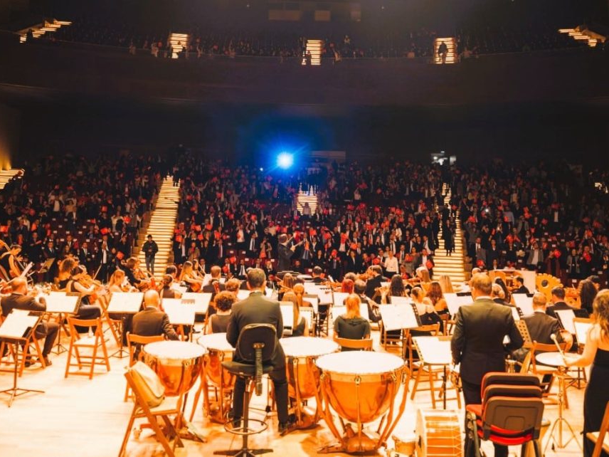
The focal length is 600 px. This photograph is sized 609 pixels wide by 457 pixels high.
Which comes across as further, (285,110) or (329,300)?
(285,110)

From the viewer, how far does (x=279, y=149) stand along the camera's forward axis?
2353 cm

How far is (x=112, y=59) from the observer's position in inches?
748

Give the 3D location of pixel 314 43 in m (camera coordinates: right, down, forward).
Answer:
(0.39, -7.00, 22.75)

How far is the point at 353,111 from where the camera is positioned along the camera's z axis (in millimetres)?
20335

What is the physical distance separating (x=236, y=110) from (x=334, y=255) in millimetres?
8279

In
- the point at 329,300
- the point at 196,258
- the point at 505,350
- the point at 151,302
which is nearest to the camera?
the point at 505,350

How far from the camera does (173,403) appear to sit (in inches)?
182

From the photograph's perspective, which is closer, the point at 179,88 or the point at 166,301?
the point at 166,301

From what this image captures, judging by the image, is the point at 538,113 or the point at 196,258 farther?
the point at 538,113

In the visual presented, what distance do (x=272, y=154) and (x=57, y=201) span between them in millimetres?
8967

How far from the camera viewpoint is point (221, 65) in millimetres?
19262

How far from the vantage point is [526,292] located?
32.3 feet

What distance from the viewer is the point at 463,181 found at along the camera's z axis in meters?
19.0

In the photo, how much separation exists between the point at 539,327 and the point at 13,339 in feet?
18.7

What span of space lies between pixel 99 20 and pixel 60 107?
12.0 ft

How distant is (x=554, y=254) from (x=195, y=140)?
14.5 metres

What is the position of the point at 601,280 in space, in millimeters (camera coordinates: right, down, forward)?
(7043, 1224, 14365)

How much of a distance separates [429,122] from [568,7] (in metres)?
6.59

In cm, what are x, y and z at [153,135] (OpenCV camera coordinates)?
(-603, -370, 2377)

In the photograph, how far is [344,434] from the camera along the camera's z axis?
502cm

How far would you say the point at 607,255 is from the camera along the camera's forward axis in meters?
14.9

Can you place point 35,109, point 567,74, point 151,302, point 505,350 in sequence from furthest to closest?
point 35,109
point 567,74
point 151,302
point 505,350
